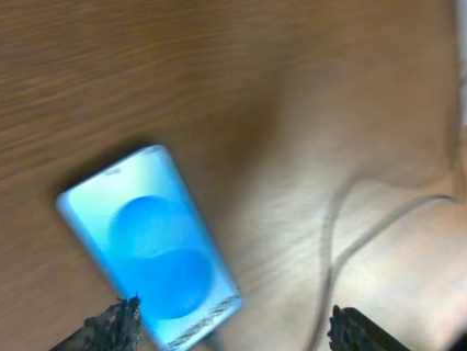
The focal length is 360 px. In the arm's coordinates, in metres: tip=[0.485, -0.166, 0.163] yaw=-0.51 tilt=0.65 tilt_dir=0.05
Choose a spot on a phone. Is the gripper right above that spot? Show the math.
Phone: pixel (127, 210)
Going straight down, the gripper lands at: (105, 221)
Offset right in the picture: about 0.014 m
Offset up in the picture: about 0.007 m
Picture right, in the arm's axes = (cos(yaw), sin(yaw)) = (cos(-0.51), sin(-0.51)) = (0.873, -0.488)
Picture up, in the arm's axes = (-sin(yaw), cos(yaw)) = (0.488, 0.873)
Move = offset right * picture right + offset up * picture up = 0.014 * (0.873, -0.488) + 0.007 * (0.488, 0.873) = (0.016, -0.001) m
Target = tip + move = (0.485, -0.166) + (0.016, -0.001) = (0.501, -0.167) m
Length of the move = sqrt(0.016^2 + (-0.001)^2) = 0.016 m
Lined up (within 0.02 m)? 0.016 < 0.02, so yes
